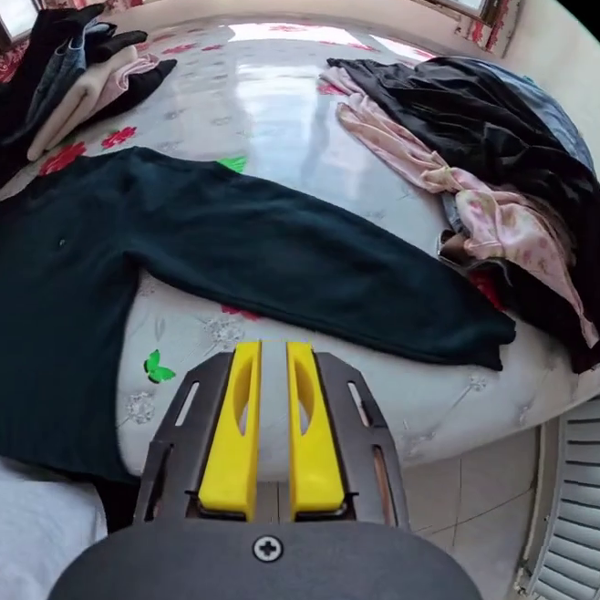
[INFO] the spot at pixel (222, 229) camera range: 35.9 cm.
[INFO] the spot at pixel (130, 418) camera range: 24.2 cm.
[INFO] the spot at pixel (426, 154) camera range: 47.2 cm.
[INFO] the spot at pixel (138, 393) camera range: 25.6 cm.
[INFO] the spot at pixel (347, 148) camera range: 48.7 cm.
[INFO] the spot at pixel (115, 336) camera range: 27.9 cm.
